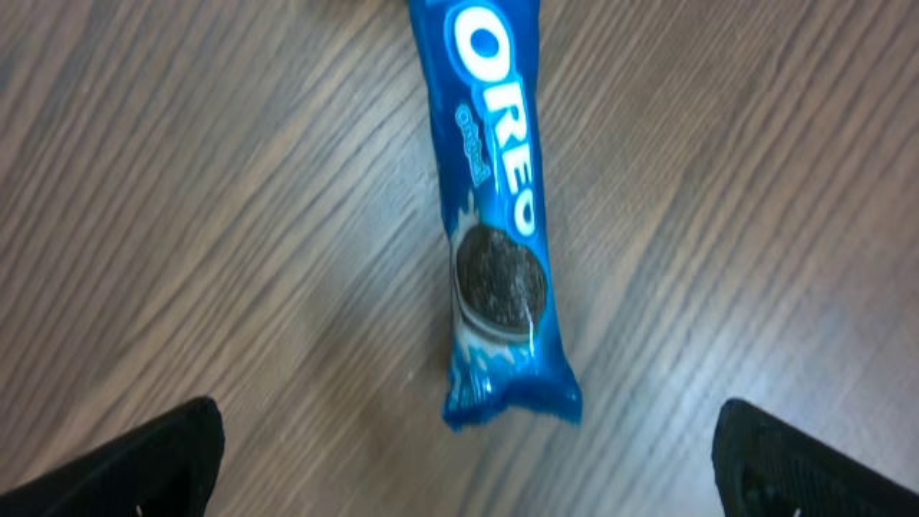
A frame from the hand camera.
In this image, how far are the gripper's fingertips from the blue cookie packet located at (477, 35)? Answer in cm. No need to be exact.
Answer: That's about 14 cm.
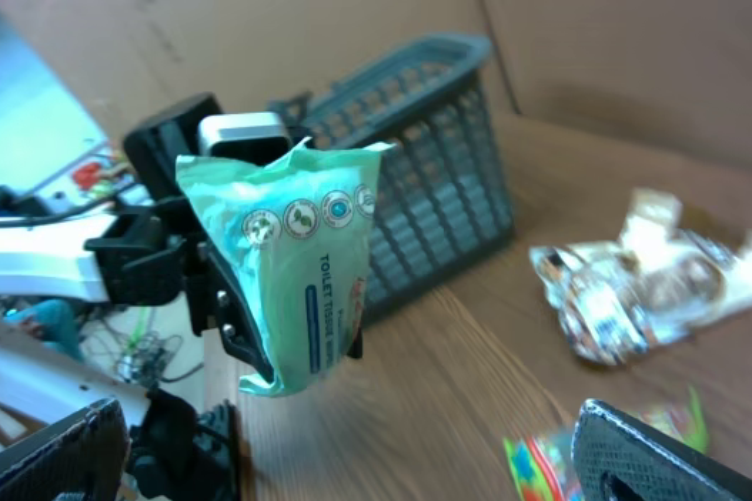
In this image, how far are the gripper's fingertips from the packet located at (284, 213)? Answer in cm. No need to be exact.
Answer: That's about 9 cm.
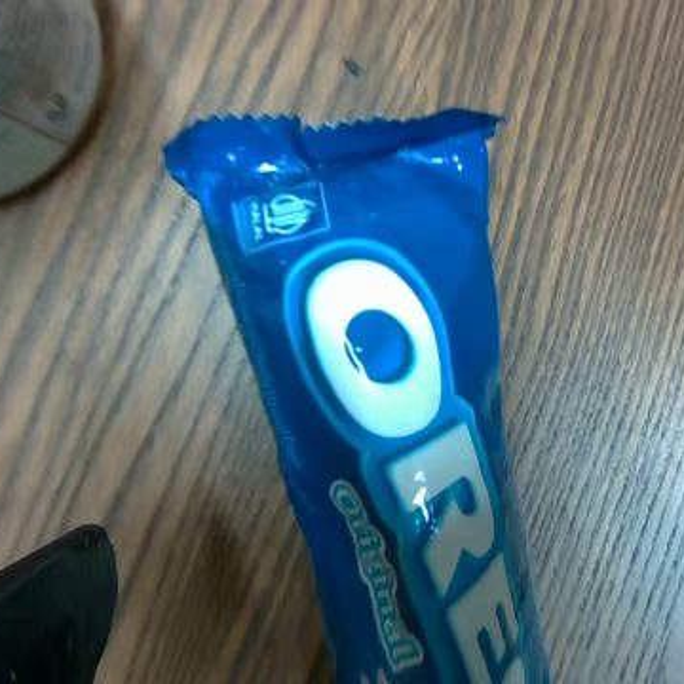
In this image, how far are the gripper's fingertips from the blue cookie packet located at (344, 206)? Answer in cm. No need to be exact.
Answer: That's about 6 cm.
